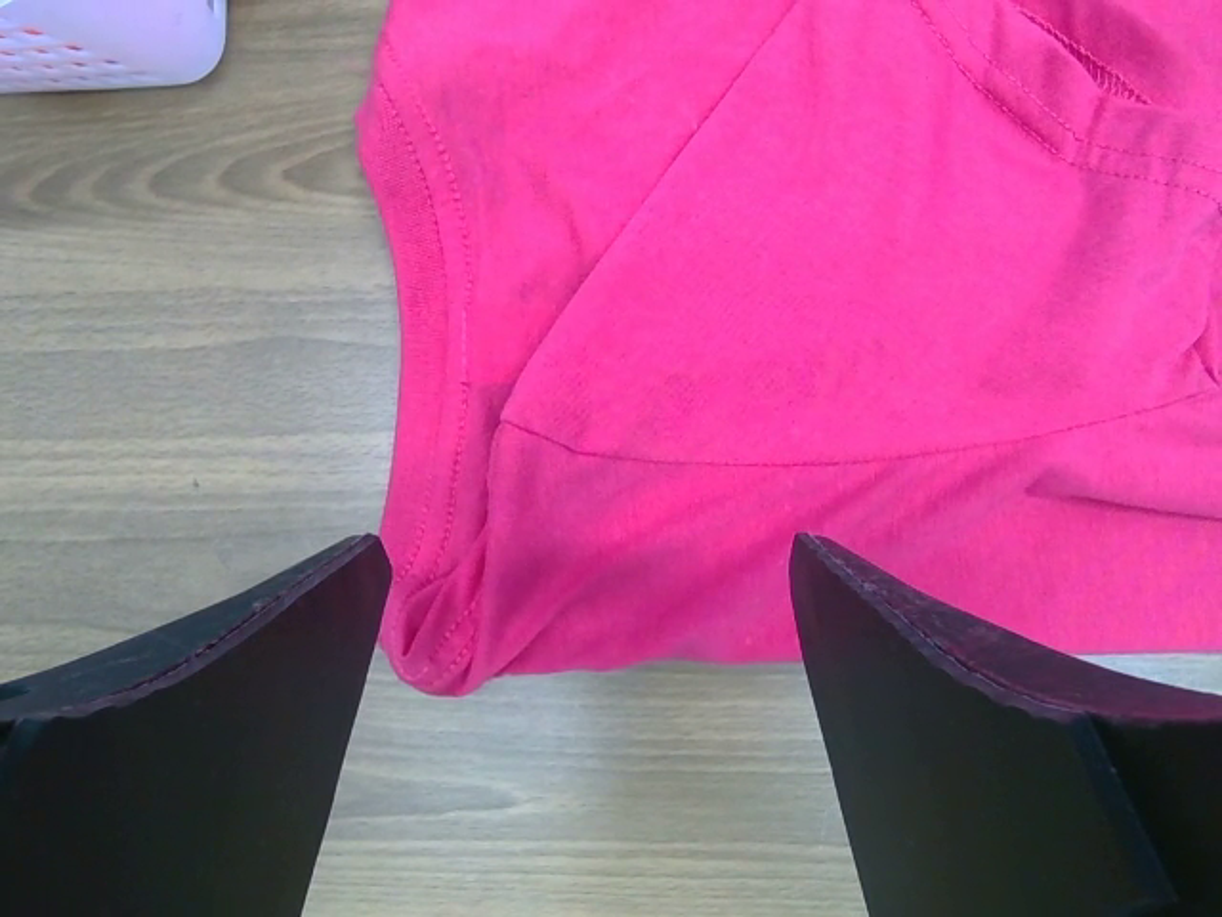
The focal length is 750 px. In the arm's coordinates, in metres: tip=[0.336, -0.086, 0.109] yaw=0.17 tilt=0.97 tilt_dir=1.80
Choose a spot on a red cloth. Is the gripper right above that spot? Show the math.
Red cloth: pixel (760, 272)
Going straight down, the gripper lands at: (623, 540)
Error right in the picture ≈ 0.045 m
Error up in the picture ≈ 0.084 m
Picture right, in the arm's axes = (cos(yaw), sin(yaw)) = (cos(0.17), sin(0.17)) = (0.986, 0.169)
Picture up, in the arm's axes = (-sin(yaw), cos(yaw)) = (-0.169, 0.986)
Move = error right × picture right + error up × picture up = 0.045 × (0.986, 0.169) + 0.084 × (-0.169, 0.986) = (0.030, 0.090) m
New position = tip + move = (0.336, -0.086) + (0.030, 0.090) = (0.366, 0.004) m
Length of the move = √(0.030² + 0.090²) = 0.095 m
Lined up (within 0.02 m)? 0.095 ≥ 0.02, so no
